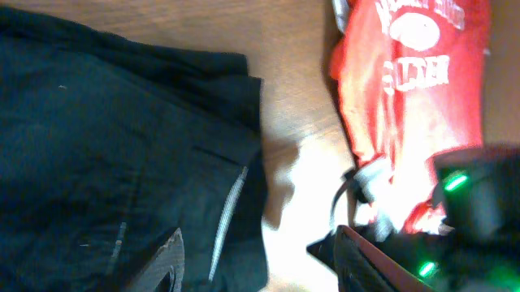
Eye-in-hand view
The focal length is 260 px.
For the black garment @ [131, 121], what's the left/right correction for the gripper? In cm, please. left by 12.0 centimeters
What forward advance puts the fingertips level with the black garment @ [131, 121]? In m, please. about 0.158 meters
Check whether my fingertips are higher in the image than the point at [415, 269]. yes
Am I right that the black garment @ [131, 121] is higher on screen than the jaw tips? yes
